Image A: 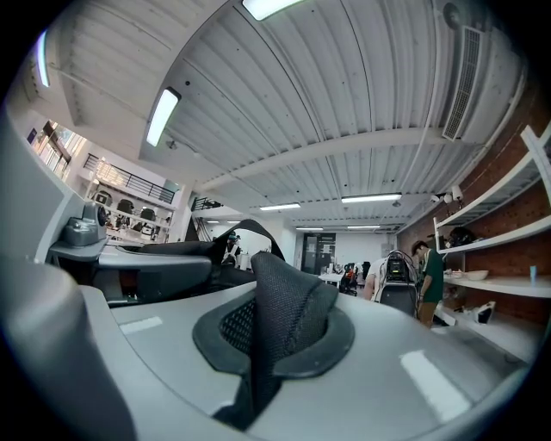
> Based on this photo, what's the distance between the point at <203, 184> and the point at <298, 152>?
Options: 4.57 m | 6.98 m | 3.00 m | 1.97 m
3.00 m
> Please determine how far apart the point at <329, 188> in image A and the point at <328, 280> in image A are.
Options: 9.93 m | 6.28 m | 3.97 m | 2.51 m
2.51 m
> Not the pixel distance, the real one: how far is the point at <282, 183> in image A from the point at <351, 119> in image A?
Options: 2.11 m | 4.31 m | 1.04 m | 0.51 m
2.11 m
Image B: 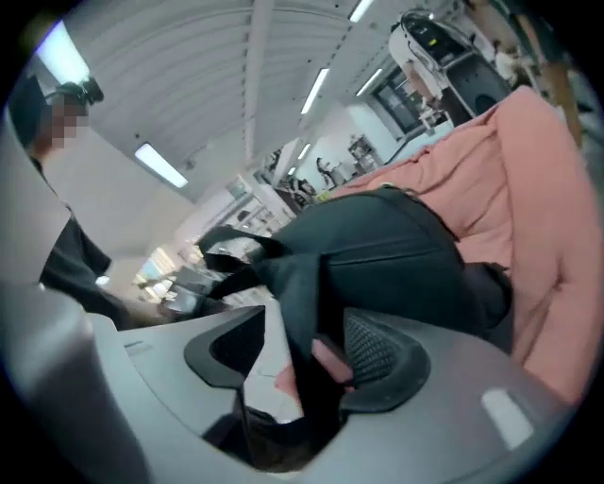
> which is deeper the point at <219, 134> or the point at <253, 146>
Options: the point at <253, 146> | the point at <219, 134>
the point at <253, 146>
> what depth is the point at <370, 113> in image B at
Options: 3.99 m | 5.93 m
3.99 m
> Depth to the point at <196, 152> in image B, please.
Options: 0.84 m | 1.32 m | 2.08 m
2.08 m
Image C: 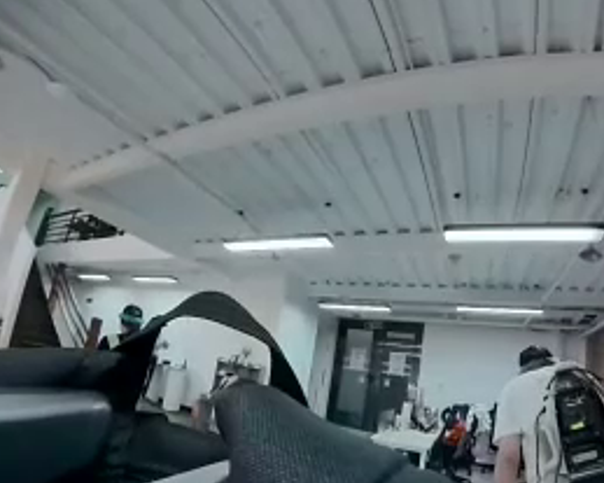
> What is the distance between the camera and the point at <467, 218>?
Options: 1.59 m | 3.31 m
3.31 m
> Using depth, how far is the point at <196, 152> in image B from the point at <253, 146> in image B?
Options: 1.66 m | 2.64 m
1.66 m
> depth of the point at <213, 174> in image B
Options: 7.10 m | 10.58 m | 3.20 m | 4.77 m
3.20 m
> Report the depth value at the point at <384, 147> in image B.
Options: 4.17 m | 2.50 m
4.17 m
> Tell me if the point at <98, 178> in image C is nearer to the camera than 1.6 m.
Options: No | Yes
No
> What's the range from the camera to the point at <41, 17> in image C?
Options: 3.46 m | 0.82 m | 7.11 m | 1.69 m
1.69 m
